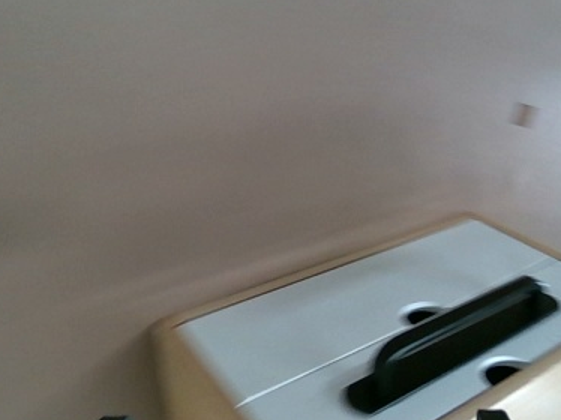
more distant of point (459, 330) / point (485, 225) ... Point (485, 225)
more distant of point (309, 179) / point (92, 258) ... Point (309, 179)
more distant of point (143, 18) / point (81, 332) ... Point (81, 332)
